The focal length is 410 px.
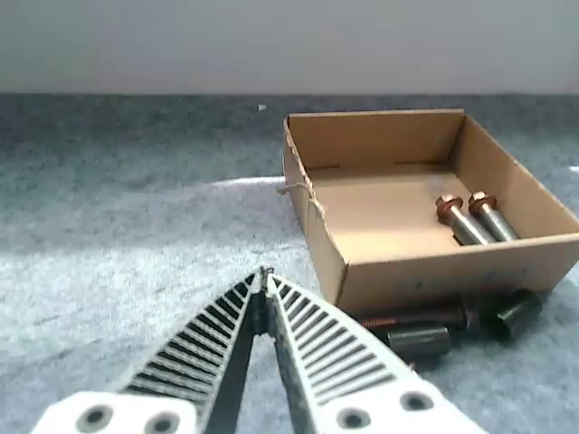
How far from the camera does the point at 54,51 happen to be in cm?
39.3

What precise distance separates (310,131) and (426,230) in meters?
0.115

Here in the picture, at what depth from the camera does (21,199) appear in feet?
0.978

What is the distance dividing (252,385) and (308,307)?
0.114 metres

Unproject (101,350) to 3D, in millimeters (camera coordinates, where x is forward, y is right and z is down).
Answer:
(213, -98, 70)

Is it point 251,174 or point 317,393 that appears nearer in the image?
point 317,393

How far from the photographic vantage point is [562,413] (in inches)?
8.00

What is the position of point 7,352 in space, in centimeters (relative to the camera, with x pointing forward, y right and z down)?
(21.0, -14.5, 7.0)

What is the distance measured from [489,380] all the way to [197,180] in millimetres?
241

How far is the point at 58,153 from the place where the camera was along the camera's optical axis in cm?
34.5

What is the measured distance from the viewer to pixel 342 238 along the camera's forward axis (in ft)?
0.934

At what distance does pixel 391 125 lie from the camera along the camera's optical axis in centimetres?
33.1

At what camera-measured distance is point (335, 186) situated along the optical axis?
32.9 centimetres

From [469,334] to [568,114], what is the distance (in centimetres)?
36.0

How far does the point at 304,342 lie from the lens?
0.323 feet

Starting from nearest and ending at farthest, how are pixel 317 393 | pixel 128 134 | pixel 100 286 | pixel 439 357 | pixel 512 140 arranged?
pixel 317 393
pixel 439 357
pixel 100 286
pixel 128 134
pixel 512 140

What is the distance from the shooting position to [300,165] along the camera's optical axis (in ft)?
0.875

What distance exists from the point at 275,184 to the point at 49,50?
26.3 centimetres

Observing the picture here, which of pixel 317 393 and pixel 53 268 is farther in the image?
pixel 53 268

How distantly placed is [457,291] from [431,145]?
15.5 centimetres

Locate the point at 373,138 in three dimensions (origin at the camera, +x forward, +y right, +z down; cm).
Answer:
(33.6, 6.9, -6.4)

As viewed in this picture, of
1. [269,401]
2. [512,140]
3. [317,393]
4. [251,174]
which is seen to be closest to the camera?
[317,393]

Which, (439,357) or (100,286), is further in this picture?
(100,286)
